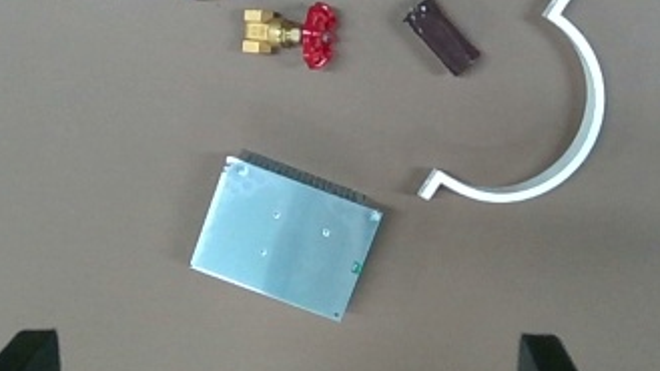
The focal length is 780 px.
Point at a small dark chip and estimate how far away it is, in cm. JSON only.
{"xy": [426, 19], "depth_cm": 60.6}
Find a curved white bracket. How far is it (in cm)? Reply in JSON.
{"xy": [596, 95], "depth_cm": 60.6}
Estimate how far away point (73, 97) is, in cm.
64.8
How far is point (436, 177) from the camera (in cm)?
61.9
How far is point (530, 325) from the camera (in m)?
0.655
